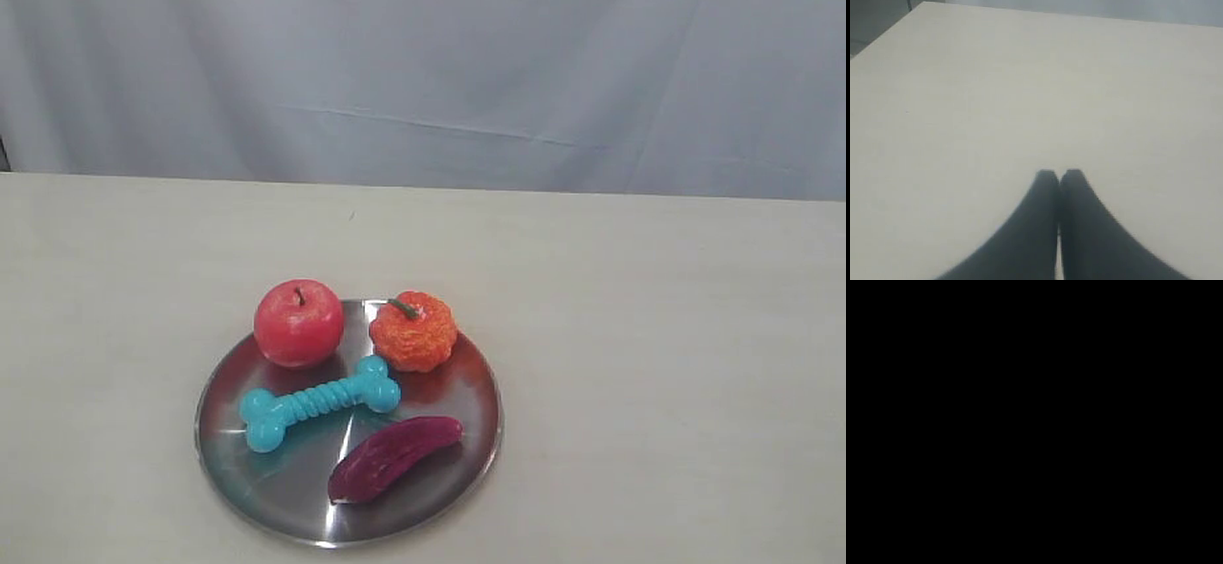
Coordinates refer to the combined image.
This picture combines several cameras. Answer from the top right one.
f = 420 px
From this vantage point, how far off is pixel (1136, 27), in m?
0.62 m
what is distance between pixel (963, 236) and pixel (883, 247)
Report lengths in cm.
6 cm
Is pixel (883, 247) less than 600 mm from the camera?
Yes
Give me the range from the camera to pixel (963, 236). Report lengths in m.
0.34 m
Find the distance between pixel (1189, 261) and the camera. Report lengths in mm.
309 mm
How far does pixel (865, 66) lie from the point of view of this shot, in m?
0.54 m
